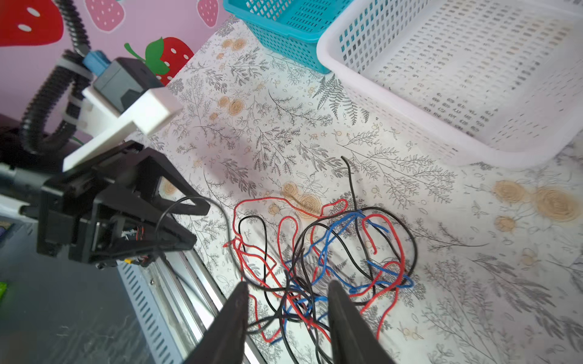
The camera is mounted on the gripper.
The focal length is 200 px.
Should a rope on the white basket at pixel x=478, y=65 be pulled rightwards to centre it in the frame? no
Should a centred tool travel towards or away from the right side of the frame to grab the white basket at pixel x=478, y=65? towards
